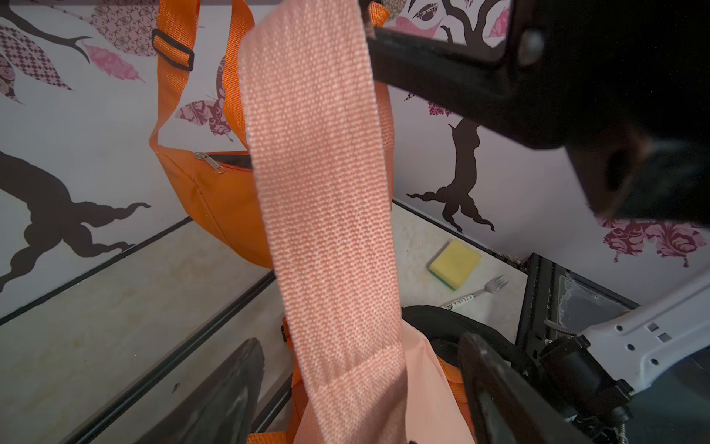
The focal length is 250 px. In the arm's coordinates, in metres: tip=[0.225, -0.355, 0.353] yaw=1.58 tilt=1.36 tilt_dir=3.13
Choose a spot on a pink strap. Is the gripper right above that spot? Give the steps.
Pink strap: at (314, 134)
Going straight down, the gripper lands: below the image
Gap right in the image ≈ -0.017 m
Gap up in the image ≈ 0.020 m
Image right, in the arm's axes = (cos(yaw), sin(yaw)) = (cos(1.58), sin(1.58)) = (-0.009, 1.000)
Image up, in the arm's axes = (-sin(yaw), cos(yaw)) = (-1.000, -0.009)
Move = gap right × image right + gap up × image up = -0.017 × (-0.009, 1.000) + 0.020 × (-1.000, -0.009) = (-0.020, -0.017) m
Goal = tip + move = (0.225, -0.355) + (-0.020, -0.017) = (0.205, -0.372) m
Length of the move = √((-0.020)² + (-0.017)²) = 0.026 m
Lined up (within 0.02 m)? 0.026 ≥ 0.02, so no
